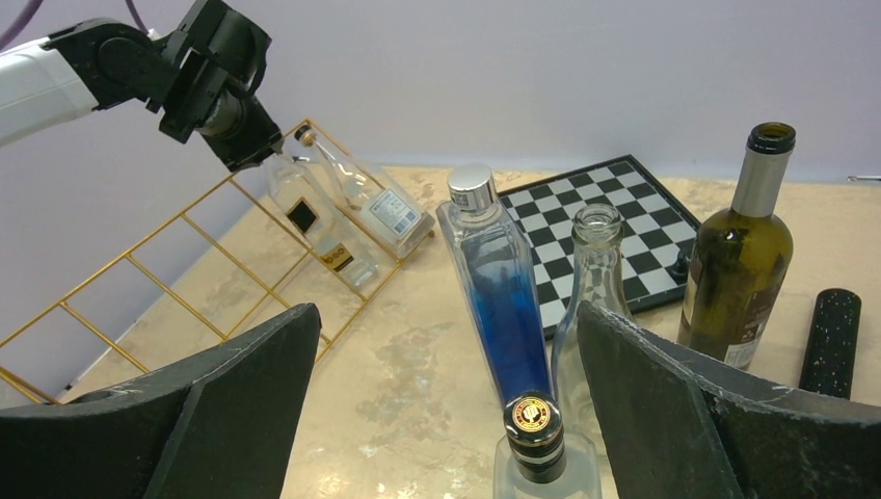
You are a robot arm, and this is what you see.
- Tell me which way, left or right, the TCP should go for the blue-tinted bottle @ (487, 244). Answer in a sentence.
- For alignment with the blue-tinted bottle @ (487, 244), the direction of travel is right.
- In the left-right direction, how far is the olive-green bottle @ (742, 254) from the fingers? Roughly is fine. Answer in a sentence.
- With respect to the gripper tips, the lateral displacement of the olive-green bottle @ (742, 254) is 24 centimeters right.
- left or right for the silver cap @ (469, 181)
Answer in a sentence.
- In this image, the silver cap @ (469, 181) sits on the gripper's right.
- 10 centimeters forward along the gripper axis — would that still leave it short of the silver cap @ (469, 181)? Write 1 for yes and 0 for no.
- 1
- I'd like the distance from the camera to the blue-tinted bottle @ (487, 244). Roughly is fine. Answer in a sentence.
- Looking through the camera, the blue-tinted bottle @ (487, 244) is about 34 centimeters away.
